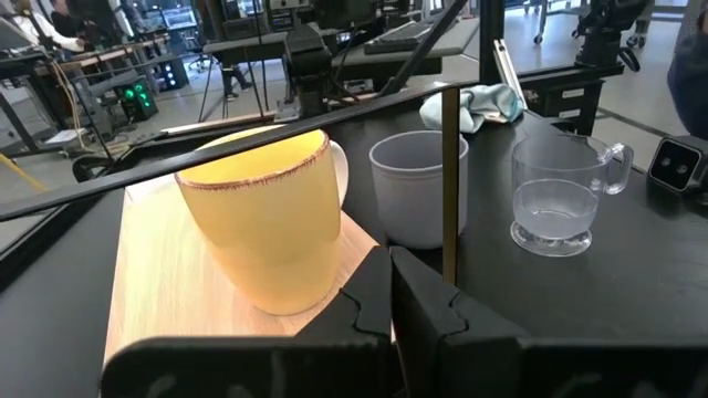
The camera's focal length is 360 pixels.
depth to the orange mug at pixel column 266, row 221 (centimetres) = 18
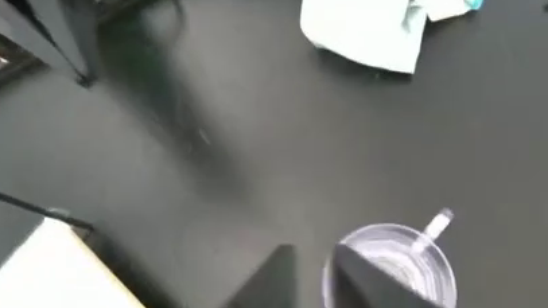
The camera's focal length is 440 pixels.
depth to the spot at pixel column 447, row 85 (centimetres) = 36
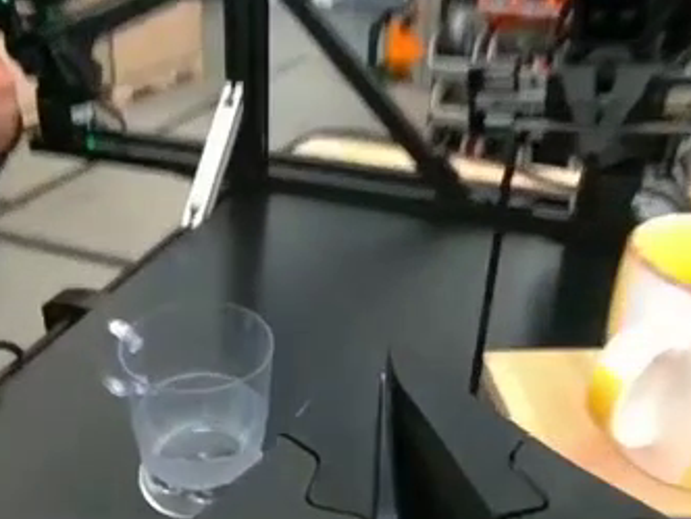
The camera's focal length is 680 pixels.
depth to the spot at pixel column 556, row 101 (centimetres) = 44
